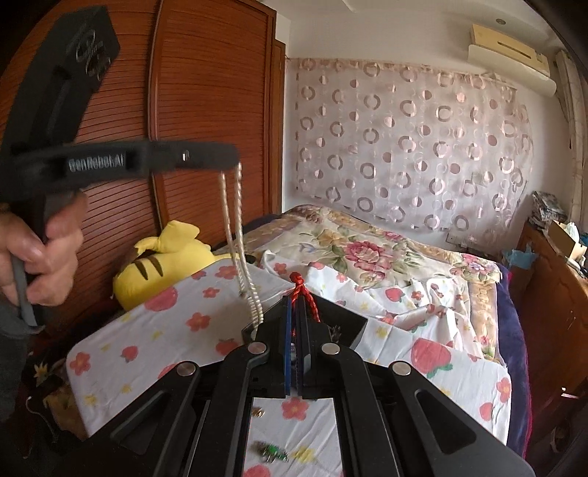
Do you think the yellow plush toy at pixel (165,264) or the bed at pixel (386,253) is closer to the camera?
The yellow plush toy is the nearer one.
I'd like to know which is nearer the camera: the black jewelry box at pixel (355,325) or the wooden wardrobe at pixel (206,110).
The black jewelry box is in front.
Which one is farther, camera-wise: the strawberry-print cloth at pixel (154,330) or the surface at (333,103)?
Farther: the surface at (333,103)
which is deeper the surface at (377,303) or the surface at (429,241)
The surface at (429,241) is farther.
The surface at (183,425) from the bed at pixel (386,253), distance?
Around 1.175 meters.
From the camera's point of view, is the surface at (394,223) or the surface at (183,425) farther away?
The surface at (394,223), I'd say.
